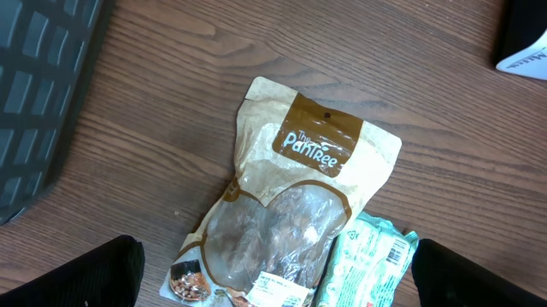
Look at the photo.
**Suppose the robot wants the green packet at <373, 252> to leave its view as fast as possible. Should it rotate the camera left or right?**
left

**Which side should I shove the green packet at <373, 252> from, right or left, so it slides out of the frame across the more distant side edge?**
right

